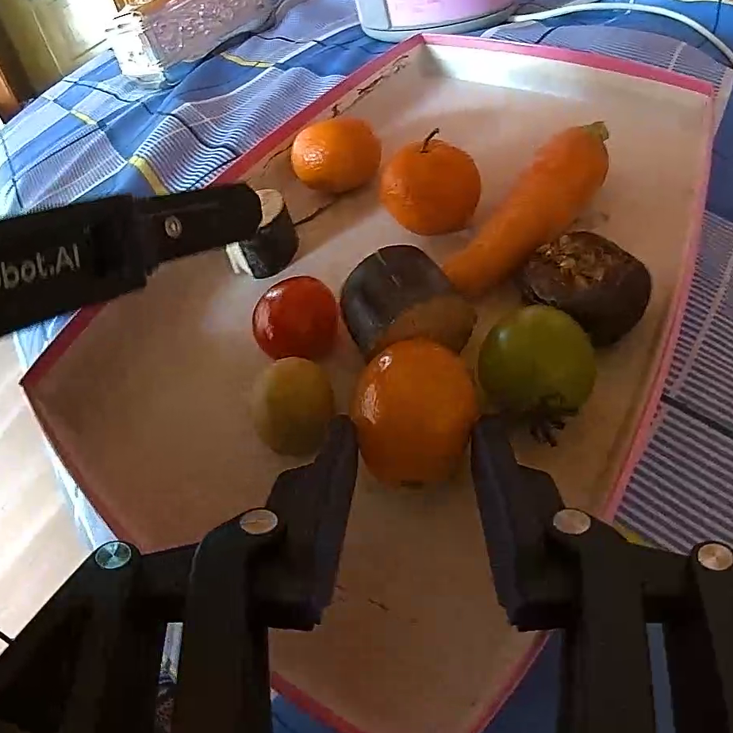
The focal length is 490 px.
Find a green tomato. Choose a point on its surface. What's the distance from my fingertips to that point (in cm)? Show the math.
Where the fingertips would meet: pixel (416, 432), depth ~ 12.9 cm
Green tomato: pixel (537, 360), depth ~ 12.3 cm
Forward = object depth - fingertip depth = 12.3 - 12.9 = -0.6 cm
Right of the fingertips ~ 3.1 cm
Down from the fingertips ~ -2.0 cm
Distance = sqrt(forward**2 + right**2 + down**2) = sqrt((-0.6)**2 + 3.1**2 + (-2.0)**2) = 3.7 cm
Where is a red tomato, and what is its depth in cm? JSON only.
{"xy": [295, 318], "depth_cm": 15.1}
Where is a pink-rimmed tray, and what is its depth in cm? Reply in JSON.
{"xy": [678, 301], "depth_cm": 12.4}
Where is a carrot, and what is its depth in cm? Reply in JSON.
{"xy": [535, 209], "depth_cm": 16.9}
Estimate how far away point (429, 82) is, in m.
0.285
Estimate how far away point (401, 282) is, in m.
0.137
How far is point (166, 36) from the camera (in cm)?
39.7
